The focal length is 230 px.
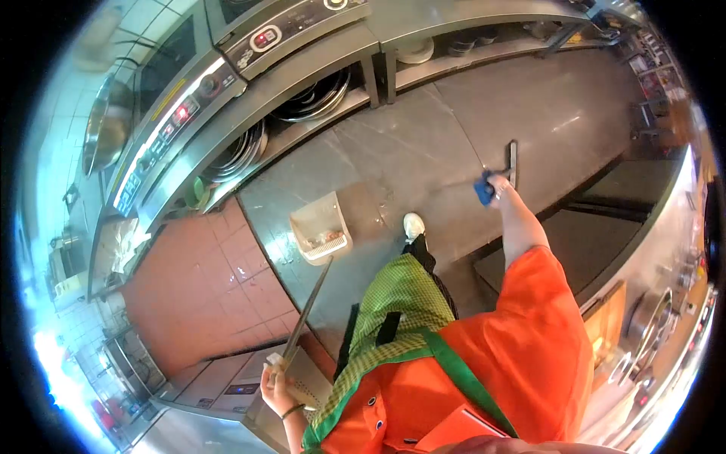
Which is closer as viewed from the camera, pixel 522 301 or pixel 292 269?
pixel 522 301

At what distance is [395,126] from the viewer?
1.08 m

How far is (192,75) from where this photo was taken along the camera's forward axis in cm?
51.6

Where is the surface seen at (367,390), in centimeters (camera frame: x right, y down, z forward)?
(-0.3, 18.3, 22.8)

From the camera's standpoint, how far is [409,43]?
28.13 inches

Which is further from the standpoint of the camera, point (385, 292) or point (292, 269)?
point (292, 269)

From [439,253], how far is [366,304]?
54.9 centimetres

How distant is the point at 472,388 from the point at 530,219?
0.32 m

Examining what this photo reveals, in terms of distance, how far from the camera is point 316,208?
3.492 feet

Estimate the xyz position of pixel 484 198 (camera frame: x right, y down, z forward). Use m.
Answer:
(0.284, -0.091, 0.523)

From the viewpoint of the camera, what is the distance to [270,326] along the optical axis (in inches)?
52.70

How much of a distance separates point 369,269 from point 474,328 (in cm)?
97.4

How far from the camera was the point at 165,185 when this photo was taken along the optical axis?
23.84 inches

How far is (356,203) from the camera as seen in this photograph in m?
1.17

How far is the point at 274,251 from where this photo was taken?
1.26 meters

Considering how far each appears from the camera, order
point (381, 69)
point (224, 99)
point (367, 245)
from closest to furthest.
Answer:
point (224, 99)
point (381, 69)
point (367, 245)

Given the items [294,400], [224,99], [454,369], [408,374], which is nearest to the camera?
[454,369]

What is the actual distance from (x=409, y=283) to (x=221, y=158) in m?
0.87

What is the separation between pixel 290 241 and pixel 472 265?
0.97 metres

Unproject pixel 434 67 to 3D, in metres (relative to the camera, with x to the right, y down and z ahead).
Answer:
(0.294, -0.766, 0.826)

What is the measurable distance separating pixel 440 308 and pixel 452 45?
105.3 cm

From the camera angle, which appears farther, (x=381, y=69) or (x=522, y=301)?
(x=381, y=69)

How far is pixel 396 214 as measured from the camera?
114.2cm
